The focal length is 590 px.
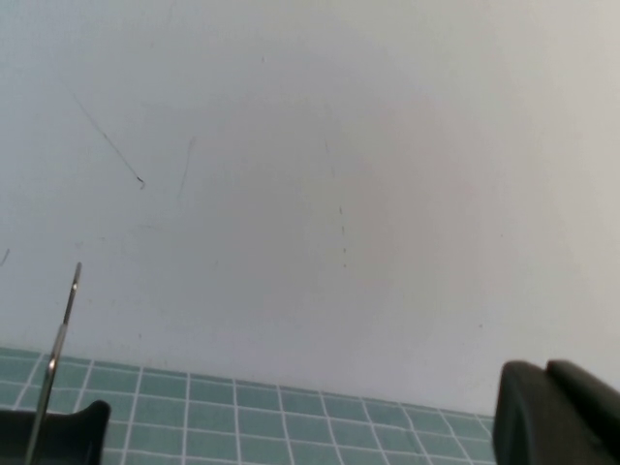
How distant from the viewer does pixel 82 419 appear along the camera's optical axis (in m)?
0.491

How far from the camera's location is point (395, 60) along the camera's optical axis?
57.9cm

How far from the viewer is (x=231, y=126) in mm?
569

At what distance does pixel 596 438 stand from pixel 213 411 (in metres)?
0.528

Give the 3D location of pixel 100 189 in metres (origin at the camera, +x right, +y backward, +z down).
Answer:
(-0.199, -0.566, -0.054)

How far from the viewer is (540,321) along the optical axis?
0.709 meters

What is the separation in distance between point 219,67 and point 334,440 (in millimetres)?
380

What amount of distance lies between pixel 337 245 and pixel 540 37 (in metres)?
0.293

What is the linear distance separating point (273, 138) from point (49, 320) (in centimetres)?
29.2

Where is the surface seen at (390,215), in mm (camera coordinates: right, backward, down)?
(89, -630, -32)

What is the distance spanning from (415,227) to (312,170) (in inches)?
5.22

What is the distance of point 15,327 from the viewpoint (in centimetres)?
59.3

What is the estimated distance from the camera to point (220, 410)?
0.584 meters

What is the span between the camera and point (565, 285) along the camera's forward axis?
0.700 m

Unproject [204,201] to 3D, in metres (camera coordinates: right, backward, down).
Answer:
(-0.103, -0.588, -0.043)

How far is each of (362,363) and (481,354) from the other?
0.485ft

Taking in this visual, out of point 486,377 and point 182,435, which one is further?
point 486,377

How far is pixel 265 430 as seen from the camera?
574 mm

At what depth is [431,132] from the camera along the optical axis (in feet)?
1.997
